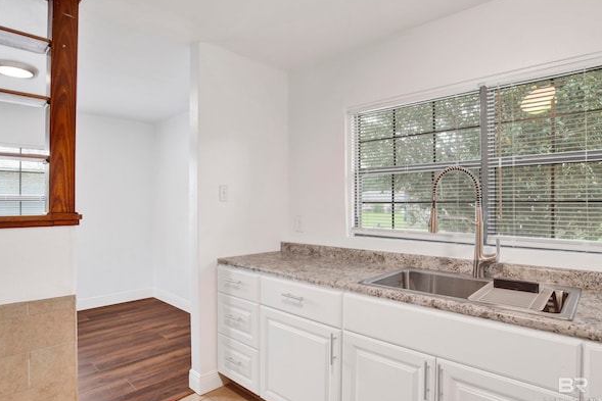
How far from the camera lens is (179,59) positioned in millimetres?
2663

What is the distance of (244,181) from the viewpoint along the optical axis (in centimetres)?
262

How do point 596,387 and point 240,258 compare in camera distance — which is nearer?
point 596,387

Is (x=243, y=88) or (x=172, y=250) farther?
(x=172, y=250)

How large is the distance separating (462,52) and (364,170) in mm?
917

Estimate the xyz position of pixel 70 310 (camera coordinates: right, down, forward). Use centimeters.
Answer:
(-115, 55, 175)

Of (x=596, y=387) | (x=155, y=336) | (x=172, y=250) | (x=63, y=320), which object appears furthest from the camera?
(x=172, y=250)

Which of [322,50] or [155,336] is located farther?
[155,336]

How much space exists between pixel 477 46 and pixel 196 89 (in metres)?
1.72

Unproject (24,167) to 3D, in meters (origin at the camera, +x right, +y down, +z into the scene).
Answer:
(-2.43, -0.29, 3.10)

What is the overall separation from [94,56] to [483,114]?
264cm

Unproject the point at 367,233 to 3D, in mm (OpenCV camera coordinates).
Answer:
(457, 226, 2445)

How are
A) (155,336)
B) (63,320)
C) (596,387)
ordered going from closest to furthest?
(596,387) → (63,320) → (155,336)

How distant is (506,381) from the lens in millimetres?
1252

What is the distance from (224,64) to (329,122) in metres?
0.85

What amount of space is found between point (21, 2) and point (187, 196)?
2.43m

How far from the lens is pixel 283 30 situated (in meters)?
2.22

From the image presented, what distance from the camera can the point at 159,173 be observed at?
178 inches

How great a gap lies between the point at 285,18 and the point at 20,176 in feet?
9.14

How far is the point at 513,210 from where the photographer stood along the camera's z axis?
1.87 meters

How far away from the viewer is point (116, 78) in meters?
3.00

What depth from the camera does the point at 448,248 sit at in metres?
2.03

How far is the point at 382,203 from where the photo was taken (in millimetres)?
2407
